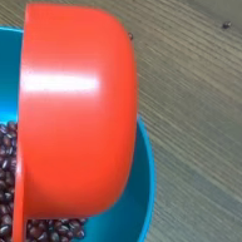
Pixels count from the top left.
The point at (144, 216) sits 7.5 inches from the camera.
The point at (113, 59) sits 3.9 inches from the camera.
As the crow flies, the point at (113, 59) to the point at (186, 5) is 13.9 inches.
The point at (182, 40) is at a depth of 16.0 inches.
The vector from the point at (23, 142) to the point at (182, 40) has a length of 13.1 inches.
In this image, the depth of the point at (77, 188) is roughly 3.9 inches.
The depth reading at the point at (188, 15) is 16.8 inches.
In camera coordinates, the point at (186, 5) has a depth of 17.0 inches.
